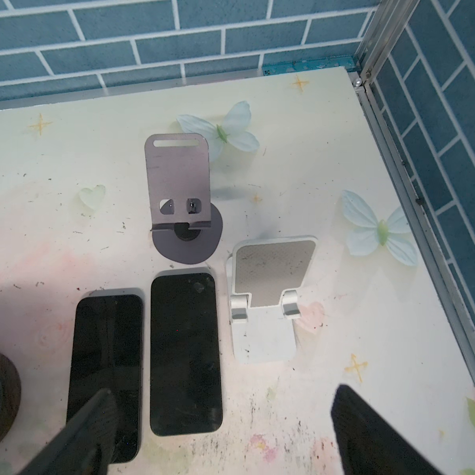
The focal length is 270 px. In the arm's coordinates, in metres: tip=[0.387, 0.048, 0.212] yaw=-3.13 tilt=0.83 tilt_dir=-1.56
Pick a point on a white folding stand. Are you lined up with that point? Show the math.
White folding stand: at (270, 303)
Going straight down, the gripper lands at: (217, 371)
Offset right in the picture ~ 0.053 m
Offset up in the picture ~ 0.059 m
Picture right, in the arm's axes = (cos(yaw), sin(yaw)) = (cos(-3.13), sin(-3.13)) = (-1.000, -0.012)
Picture up, in the arm's axes = (-sin(yaw), cos(yaw)) = (0.012, -1.000)
Move = offset right * picture right + offset up * picture up = 0.053 * (-1.000, -0.012) + 0.059 * (0.012, -1.000) = (-0.052, -0.060) m
Goal = tip + move = (0.387, 0.048) + (-0.052, -0.060) = (0.335, -0.012) m
Length of the move = sqrt((-0.052)**2 + (-0.060)**2) = 0.079 m
Lined up (within 0.02 m)? 0.079 >= 0.02, so no
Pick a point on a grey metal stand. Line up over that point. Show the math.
Grey metal stand: at (181, 196)
Going straight down, the gripper lands at: (217, 371)
Offset right in the picture ~ -0.037 m
Offset up in the picture ~ 0.149 m
Picture right, in the arm's axes = (cos(yaw), sin(yaw)) = (cos(-3.13), sin(-3.13)) = (-1.000, -0.012)
Picture up, in the arm's axes = (-sin(yaw), cos(yaw)) = (0.012, -1.000)
Move = offset right * picture right + offset up * picture up = -0.037 * (-1.000, -0.012) + 0.149 * (0.012, -1.000) = (0.039, -0.149) m
Goal = tip + move = (0.387, 0.048) + (0.039, -0.149) = (0.426, -0.101) m
Length of the move = sqrt(0.039**2 + (-0.149)**2) = 0.154 m
Lined up already (within 0.02 m)? 0.154 >= 0.02, so no
